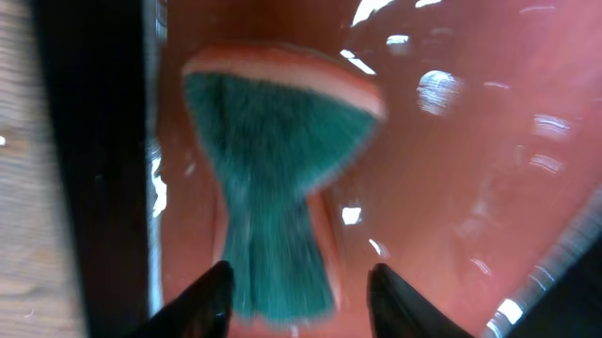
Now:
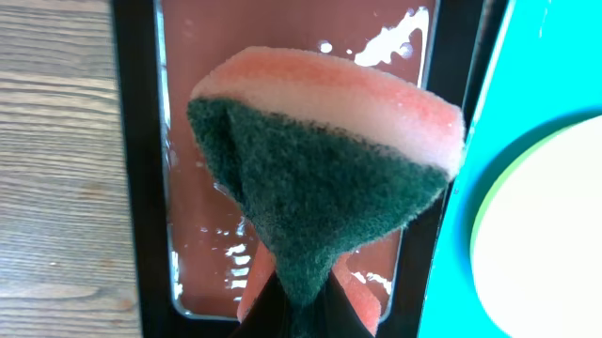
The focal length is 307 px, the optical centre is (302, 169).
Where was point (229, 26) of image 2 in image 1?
out of view
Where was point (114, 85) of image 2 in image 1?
out of view
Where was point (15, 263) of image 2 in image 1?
out of view
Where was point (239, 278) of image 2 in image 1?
hidden
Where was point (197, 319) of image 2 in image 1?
out of view
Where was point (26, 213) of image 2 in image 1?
out of view
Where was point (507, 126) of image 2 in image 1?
out of view
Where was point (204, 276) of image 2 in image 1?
hidden
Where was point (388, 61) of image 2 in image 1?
out of view
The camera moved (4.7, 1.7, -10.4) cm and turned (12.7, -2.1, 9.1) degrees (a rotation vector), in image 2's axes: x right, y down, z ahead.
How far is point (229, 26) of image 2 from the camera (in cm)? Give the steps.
Match in image 1: out of view, so can't triangulate
Estimated depth ≈ 18.7 cm
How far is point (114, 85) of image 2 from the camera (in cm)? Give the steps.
Match in image 1: out of view, so can't triangulate
Estimated depth ≈ 20.0 cm
